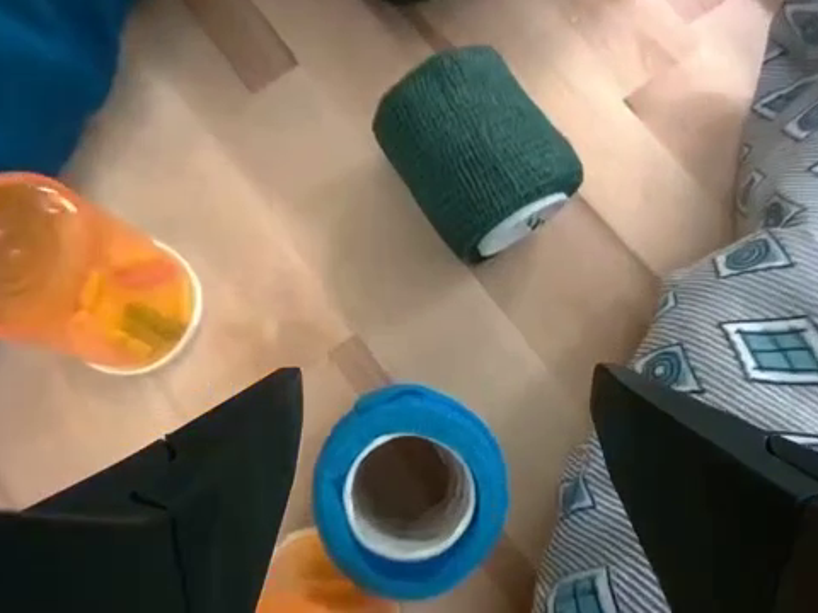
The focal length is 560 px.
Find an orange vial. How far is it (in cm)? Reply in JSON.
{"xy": [57, 274], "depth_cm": 13.6}
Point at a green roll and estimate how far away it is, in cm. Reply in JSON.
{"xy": [476, 150], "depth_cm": 15.6}
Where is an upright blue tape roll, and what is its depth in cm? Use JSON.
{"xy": [409, 491], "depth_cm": 17.7}
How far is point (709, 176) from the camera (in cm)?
20.1
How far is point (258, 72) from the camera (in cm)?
20.8
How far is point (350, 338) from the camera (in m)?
0.187
